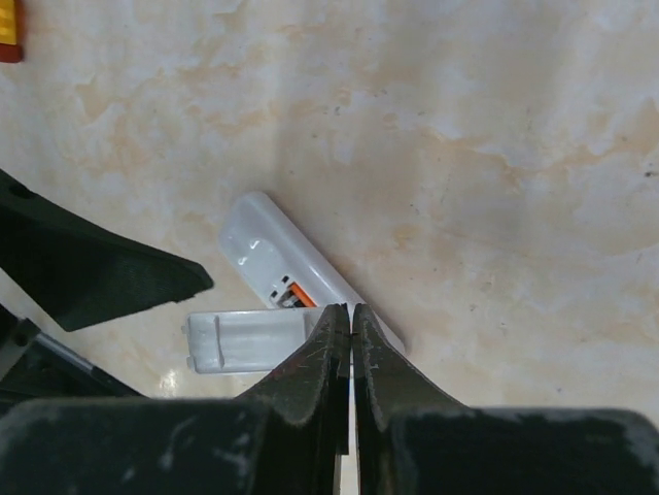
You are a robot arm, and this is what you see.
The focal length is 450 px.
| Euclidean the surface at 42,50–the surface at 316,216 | 27.2 cm |
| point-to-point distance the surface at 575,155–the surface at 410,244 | 8.7 cm |
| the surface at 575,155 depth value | 17.7 cm |
